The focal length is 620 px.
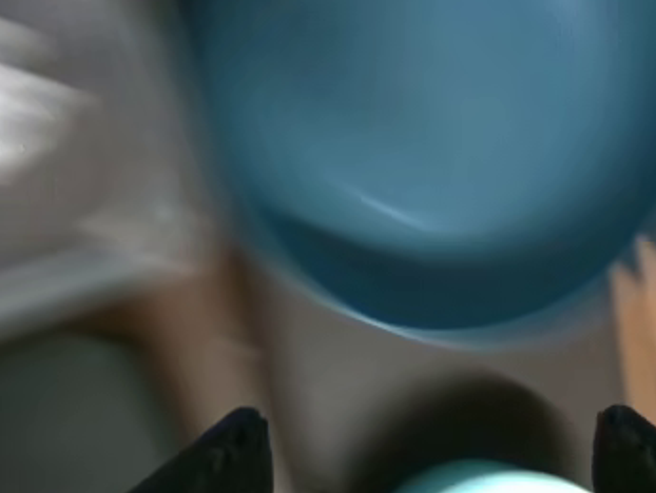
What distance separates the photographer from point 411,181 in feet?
0.859

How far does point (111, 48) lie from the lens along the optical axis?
244mm

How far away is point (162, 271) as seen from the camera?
0.250 metres

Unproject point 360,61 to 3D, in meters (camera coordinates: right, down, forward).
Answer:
(0.014, -0.077, 0.257)

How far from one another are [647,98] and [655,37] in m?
0.025

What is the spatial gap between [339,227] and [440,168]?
5.1 centimetres

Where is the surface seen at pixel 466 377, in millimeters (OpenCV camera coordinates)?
(61, 58, 267)

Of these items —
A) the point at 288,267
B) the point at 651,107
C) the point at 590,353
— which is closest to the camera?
the point at 288,267

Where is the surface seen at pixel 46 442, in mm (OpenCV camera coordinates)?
(-100, 71, 245)

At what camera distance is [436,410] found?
0.266 meters

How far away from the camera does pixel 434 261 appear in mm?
256

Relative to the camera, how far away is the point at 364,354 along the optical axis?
26.1cm

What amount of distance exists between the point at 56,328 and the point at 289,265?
9.2cm

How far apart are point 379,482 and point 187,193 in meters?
0.142

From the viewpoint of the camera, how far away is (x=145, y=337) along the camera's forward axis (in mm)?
250

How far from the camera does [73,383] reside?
0.246 m

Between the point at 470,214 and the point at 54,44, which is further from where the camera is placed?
the point at 470,214

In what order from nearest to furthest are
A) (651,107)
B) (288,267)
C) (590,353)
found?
(288,267), (651,107), (590,353)

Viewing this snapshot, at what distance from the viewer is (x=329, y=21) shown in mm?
255

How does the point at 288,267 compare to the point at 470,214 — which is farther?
the point at 470,214

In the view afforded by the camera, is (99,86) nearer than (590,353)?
Yes

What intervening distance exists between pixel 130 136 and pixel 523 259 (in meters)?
0.162

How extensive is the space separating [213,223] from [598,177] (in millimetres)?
160
